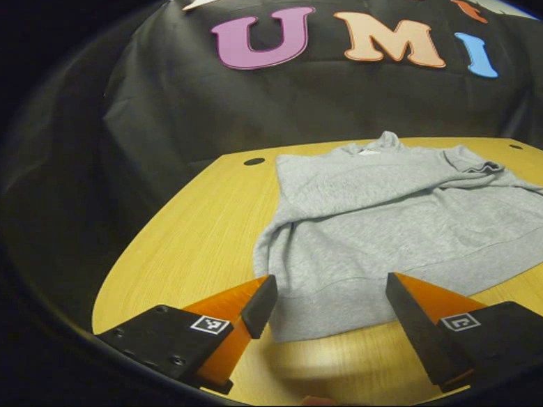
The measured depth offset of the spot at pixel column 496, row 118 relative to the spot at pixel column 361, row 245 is 9 inches.
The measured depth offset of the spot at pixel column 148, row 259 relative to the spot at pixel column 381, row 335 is 6 inches.
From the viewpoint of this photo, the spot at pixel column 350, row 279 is 6 inches away.
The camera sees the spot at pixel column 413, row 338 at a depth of 3 inches.
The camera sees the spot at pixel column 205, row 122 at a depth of 23 inches.
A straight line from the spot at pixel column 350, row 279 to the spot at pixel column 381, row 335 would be 2 inches long.
